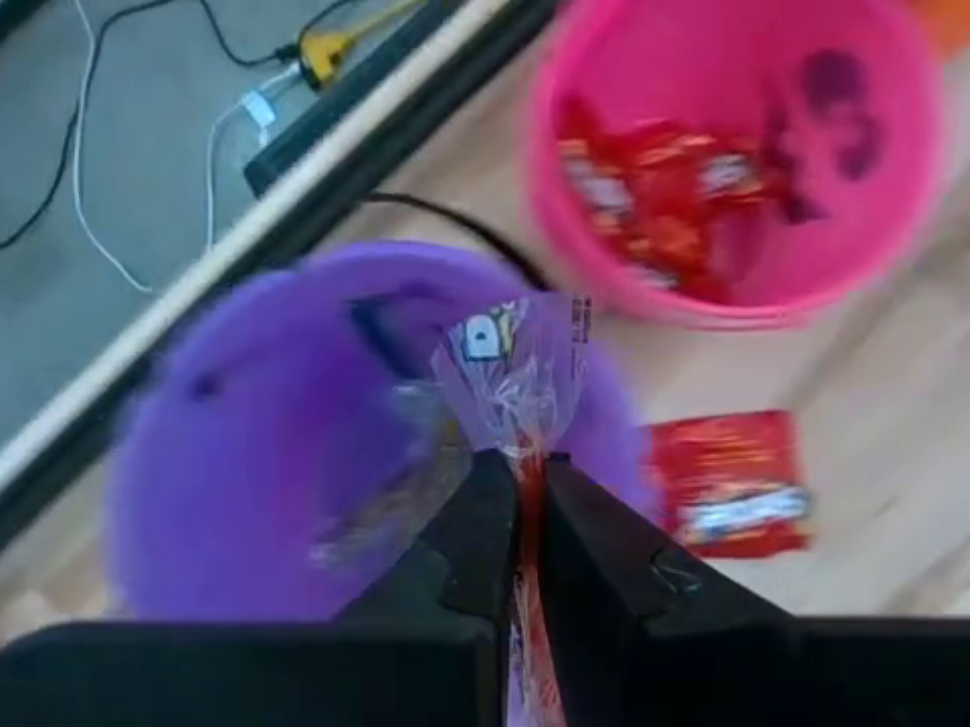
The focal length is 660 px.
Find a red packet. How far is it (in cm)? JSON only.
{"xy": [726, 471], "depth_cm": 32.6}
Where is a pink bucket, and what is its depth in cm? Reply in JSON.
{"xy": [807, 73], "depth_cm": 27.8}
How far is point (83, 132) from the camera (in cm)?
124.8
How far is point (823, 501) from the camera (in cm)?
32.9
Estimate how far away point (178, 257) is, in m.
1.214
